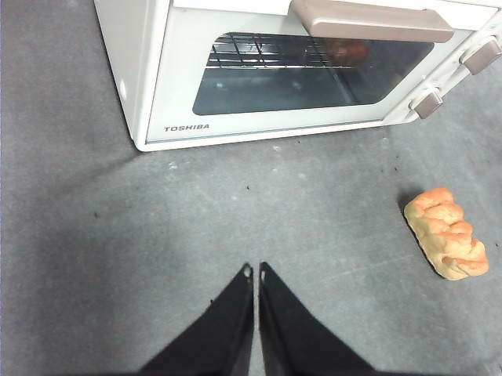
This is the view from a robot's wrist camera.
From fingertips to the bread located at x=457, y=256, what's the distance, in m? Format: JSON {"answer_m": 0.331}
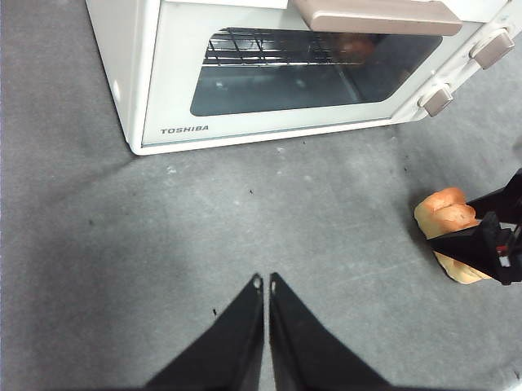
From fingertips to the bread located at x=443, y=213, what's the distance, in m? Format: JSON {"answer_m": 0.331}
